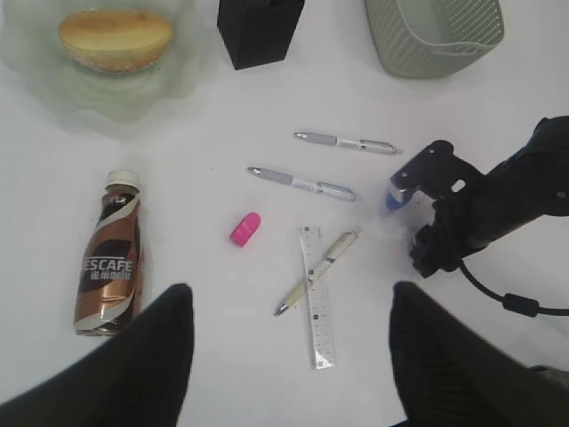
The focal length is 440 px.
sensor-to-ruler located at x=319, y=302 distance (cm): 50
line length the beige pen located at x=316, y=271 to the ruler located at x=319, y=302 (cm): 3
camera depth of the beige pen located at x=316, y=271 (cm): 50
